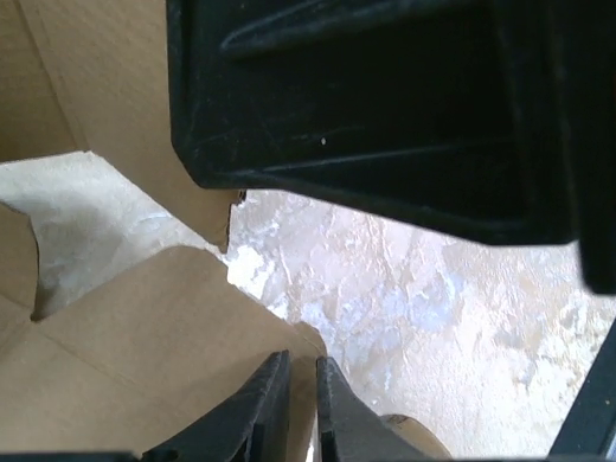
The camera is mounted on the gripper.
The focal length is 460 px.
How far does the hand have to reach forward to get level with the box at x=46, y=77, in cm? 3.7 cm
